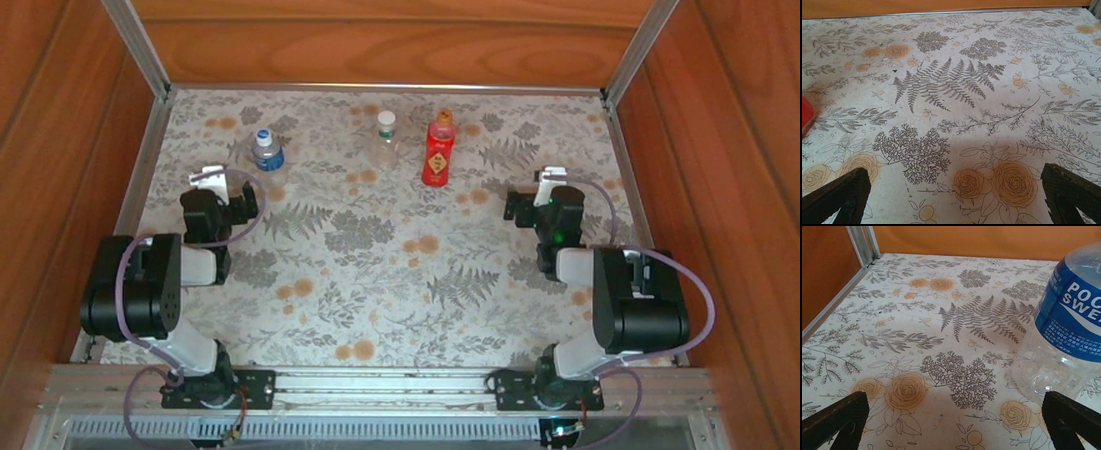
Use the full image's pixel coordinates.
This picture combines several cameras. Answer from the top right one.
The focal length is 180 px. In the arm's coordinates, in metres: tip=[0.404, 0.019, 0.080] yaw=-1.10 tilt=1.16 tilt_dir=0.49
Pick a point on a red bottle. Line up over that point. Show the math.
Red bottle: pixel (806, 116)
Where the gripper would land: (959, 206)
Error right in the picture ≈ -0.166 m
Error up in the picture ≈ 0.090 m
Picture right, in the arm's axes = (cos(yaw), sin(yaw)) = (cos(-1.10), sin(-1.10)) = (0.454, -0.891)
Picture up, in the arm's axes = (-sin(yaw), cos(yaw)) = (0.891, 0.454)
Move = error right × picture right + error up × picture up = -0.166 × (0.454, -0.891) + 0.090 × (0.891, 0.454) = (0.005, 0.189) m
Goal = tip + move = (0.404, 0.019) + (0.005, 0.189) = (0.409, 0.208) m
Length of the move = √(0.005² + 0.189²) = 0.189 m
Lined up already (within 0.02 m)? 0.189 ≥ 0.02, so no
